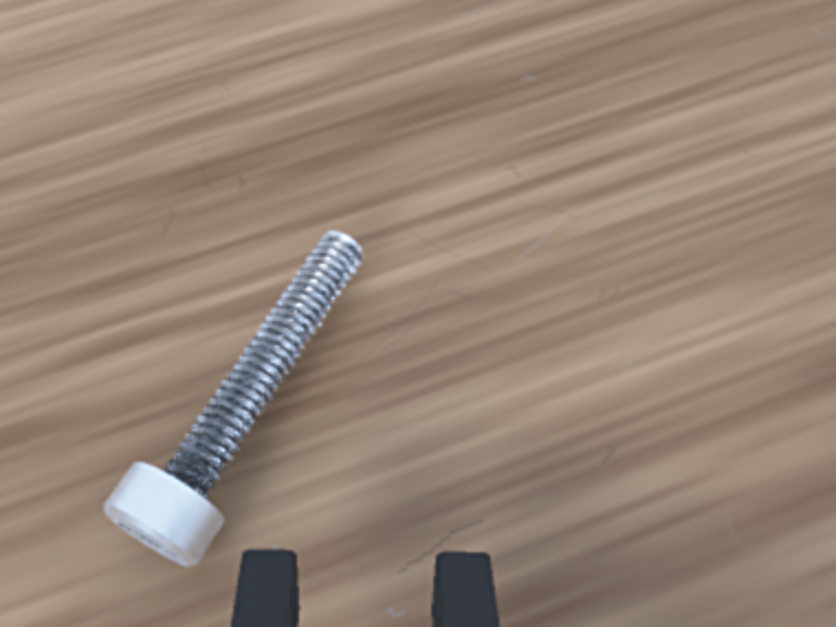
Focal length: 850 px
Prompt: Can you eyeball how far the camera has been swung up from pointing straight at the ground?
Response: 31°.

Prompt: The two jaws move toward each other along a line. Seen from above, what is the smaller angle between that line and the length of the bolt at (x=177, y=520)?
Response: 62°.

